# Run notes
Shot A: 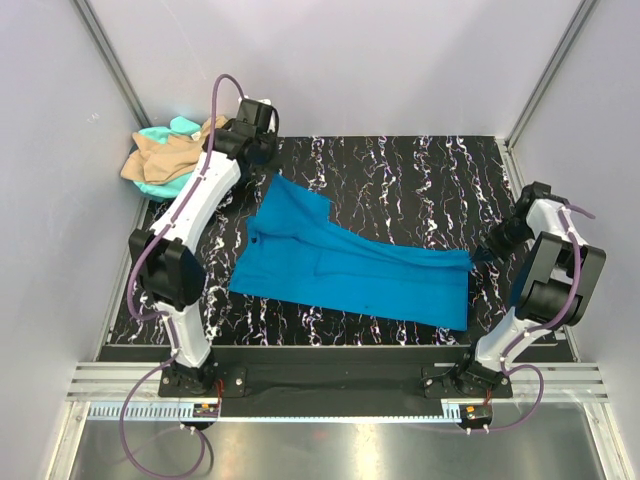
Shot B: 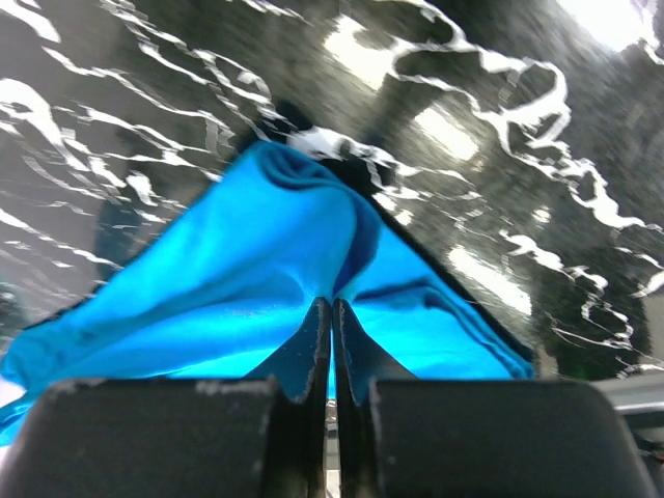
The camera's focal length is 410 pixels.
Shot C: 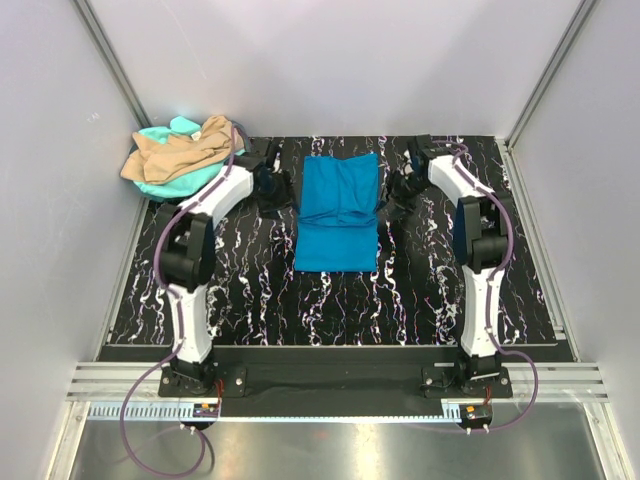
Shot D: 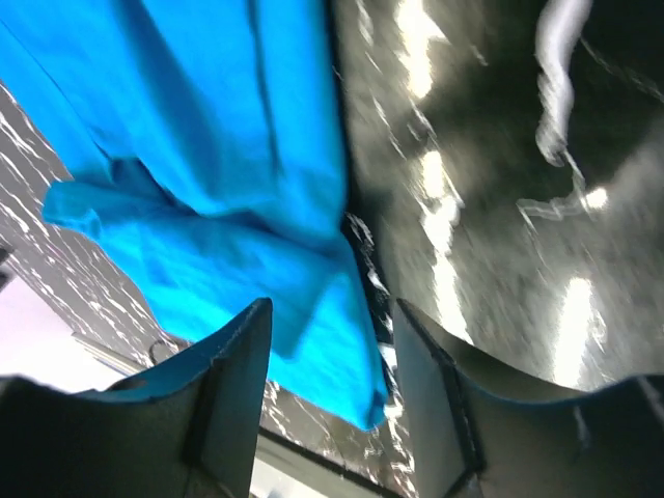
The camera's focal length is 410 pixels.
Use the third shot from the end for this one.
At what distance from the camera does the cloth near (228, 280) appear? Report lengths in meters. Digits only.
0.248
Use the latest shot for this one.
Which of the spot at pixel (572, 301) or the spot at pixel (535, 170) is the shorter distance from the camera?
spot at pixel (535, 170)
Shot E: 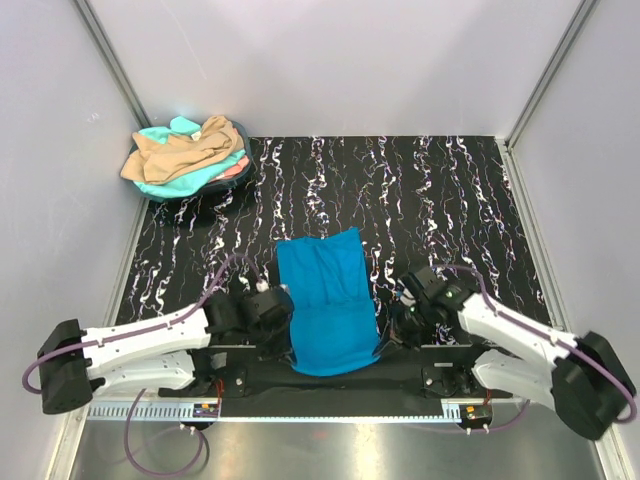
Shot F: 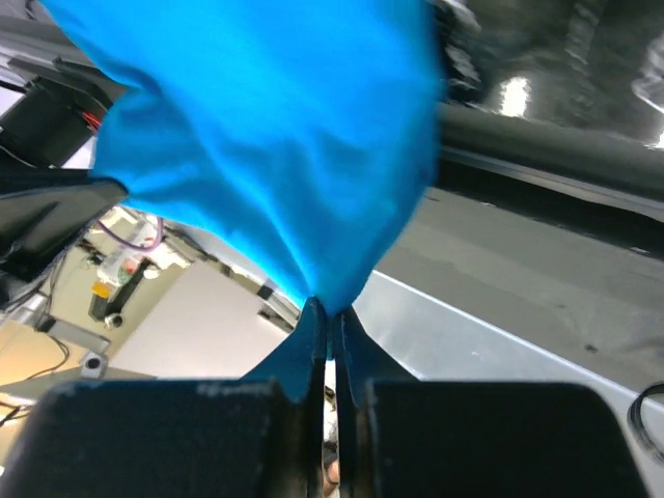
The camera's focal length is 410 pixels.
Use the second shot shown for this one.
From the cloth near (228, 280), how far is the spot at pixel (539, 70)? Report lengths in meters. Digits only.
0.194
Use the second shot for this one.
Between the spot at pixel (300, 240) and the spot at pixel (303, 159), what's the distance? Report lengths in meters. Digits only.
0.052
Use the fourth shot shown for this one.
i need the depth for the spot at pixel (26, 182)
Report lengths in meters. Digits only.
0.351
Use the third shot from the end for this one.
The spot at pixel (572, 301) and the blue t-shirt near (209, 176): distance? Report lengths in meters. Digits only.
0.147
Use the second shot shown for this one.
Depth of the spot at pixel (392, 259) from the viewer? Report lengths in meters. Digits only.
0.202
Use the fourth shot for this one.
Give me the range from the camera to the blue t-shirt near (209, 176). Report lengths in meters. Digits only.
0.163
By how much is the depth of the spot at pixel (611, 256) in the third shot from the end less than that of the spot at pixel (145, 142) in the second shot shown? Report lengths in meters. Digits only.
0.053
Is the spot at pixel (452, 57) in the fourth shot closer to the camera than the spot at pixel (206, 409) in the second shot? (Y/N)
N
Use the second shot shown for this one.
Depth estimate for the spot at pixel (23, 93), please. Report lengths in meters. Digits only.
0.176
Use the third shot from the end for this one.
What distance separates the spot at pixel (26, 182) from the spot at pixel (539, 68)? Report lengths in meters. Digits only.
0.407
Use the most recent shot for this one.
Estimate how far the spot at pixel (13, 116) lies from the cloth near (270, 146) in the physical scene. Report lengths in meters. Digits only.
0.321
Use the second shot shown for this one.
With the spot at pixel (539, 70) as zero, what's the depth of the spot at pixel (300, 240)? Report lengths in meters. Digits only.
0.089
